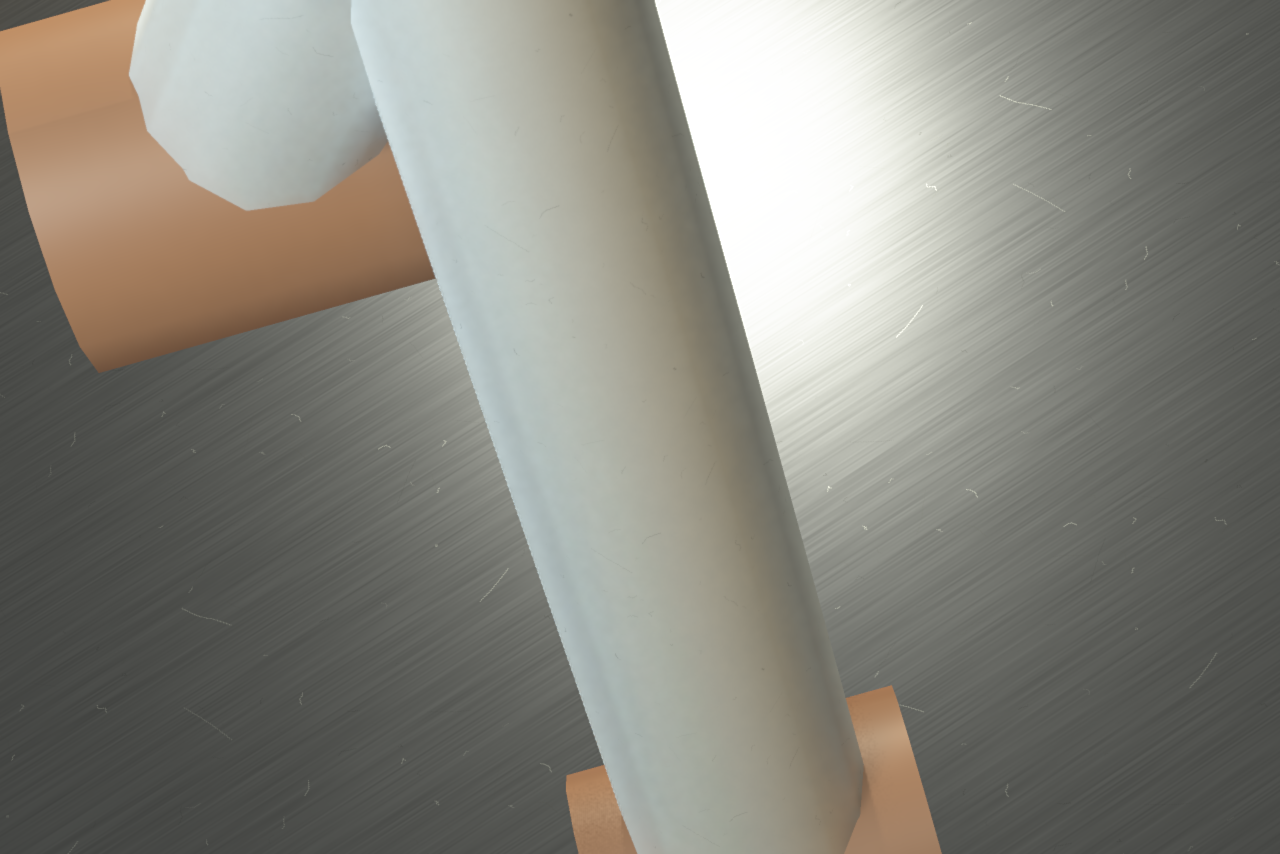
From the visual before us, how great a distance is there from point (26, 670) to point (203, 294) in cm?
54.3

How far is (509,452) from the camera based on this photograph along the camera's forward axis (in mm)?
1156

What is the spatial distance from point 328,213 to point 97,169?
0.063m

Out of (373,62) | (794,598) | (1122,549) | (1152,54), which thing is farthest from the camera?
(1152,54)

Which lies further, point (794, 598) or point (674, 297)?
point (794, 598)

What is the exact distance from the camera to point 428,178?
1074 mm

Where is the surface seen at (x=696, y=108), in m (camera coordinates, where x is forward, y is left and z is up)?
(1.738, -0.023, 0.132)

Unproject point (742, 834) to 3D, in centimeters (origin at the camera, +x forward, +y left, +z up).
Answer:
(126.0, -3.1, -12.2)

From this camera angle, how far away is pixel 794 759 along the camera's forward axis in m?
1.247

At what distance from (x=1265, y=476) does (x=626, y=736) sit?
0.448 meters

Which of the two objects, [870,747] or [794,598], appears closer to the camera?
[794,598]

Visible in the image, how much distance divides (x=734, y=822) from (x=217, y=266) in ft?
0.813

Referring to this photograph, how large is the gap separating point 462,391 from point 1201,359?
29.5cm

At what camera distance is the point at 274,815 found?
159.9cm

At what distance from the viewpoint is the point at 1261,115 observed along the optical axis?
1689mm

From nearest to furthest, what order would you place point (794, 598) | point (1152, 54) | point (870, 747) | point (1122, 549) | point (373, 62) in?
1. point (373, 62)
2. point (794, 598)
3. point (870, 747)
4. point (1122, 549)
5. point (1152, 54)

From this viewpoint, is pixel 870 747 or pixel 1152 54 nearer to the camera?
pixel 870 747

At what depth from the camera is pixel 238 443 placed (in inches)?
66.53

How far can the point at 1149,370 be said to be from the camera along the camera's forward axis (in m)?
1.636

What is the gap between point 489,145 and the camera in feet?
3.452

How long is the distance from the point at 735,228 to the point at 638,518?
0.560 m

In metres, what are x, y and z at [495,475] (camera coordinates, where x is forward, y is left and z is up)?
(1.662, 0.057, -0.019)

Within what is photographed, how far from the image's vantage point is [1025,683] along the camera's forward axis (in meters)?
1.575
